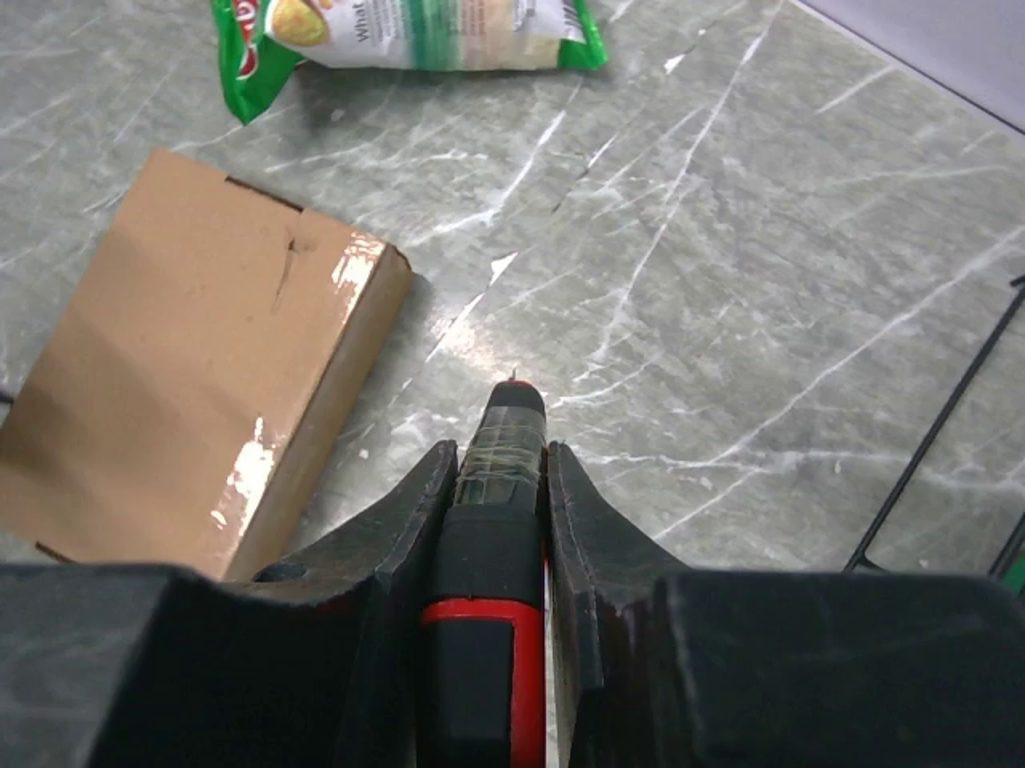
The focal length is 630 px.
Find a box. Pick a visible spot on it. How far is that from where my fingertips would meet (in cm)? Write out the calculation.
Where the fingertips would meet: at (502, 458), depth ≈ 14.9 cm
Box: at (176, 420), depth ≈ 38.5 cm
Forward = object depth - fingertip depth = 38.5 - 14.9 = 23.6 cm
Right of the fingertips ≈ -20.8 cm
Down from the fingertips ≈ 0.6 cm
Distance = sqrt(forward^2 + right^2 + down^2) = sqrt(23.6^2 + (-20.8)^2 + 0.6^2) = 31.5 cm
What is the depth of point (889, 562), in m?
0.393
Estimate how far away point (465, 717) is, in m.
0.083
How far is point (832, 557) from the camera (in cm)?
39.7
